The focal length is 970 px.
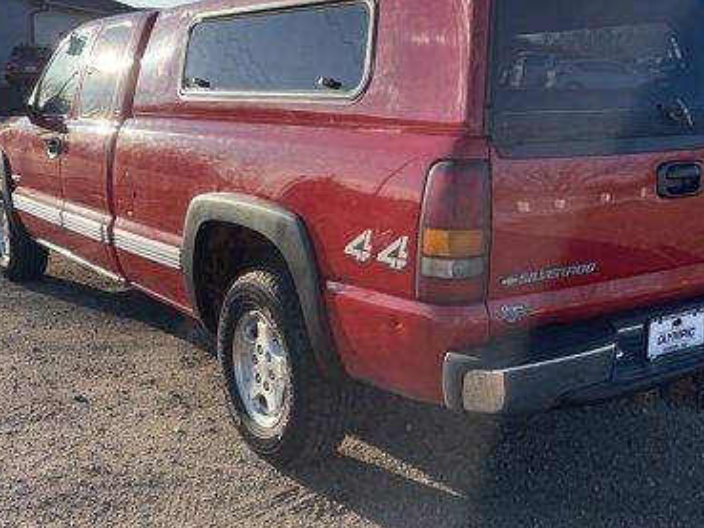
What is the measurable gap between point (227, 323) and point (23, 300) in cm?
296

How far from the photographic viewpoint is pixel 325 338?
11.4 ft

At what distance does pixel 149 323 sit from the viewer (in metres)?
6.00

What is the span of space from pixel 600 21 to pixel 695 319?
3.81 ft

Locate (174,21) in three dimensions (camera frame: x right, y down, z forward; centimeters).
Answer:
(-87, -119, 480)

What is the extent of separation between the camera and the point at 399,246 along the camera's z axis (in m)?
3.09

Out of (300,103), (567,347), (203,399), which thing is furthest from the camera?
(203,399)

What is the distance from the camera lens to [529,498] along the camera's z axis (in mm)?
3649

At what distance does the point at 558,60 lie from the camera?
3.55 meters

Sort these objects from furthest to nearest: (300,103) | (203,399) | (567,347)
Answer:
(203,399)
(300,103)
(567,347)

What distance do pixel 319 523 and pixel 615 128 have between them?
174 centimetres

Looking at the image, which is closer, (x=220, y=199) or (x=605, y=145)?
(x=605, y=145)

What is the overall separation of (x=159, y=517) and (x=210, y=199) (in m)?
1.25

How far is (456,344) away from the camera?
3021mm

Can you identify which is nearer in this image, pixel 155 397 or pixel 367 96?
pixel 367 96

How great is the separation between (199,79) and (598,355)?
2.32 meters

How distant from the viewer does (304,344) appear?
3647mm

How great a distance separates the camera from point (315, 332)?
349cm

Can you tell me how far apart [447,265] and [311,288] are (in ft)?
2.15

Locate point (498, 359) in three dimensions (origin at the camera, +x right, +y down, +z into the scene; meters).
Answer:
(0.46, 0.30, 3.01)

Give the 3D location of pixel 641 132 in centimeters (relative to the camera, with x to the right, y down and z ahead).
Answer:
(101, -46, 330)

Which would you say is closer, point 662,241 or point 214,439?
point 662,241

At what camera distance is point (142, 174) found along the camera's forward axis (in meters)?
4.72
